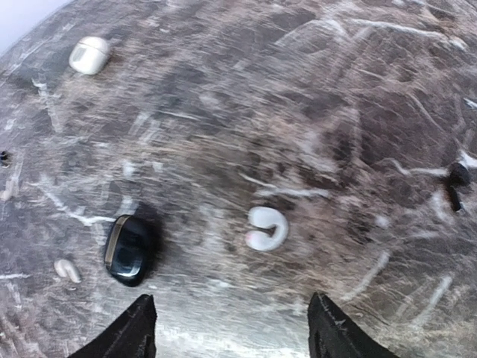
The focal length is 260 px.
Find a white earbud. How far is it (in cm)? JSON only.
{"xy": [264, 218], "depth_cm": 15.6}
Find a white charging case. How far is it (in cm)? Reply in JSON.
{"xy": [90, 55], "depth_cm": 22.5}
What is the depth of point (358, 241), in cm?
14.3
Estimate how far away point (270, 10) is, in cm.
18.7
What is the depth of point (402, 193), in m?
0.138
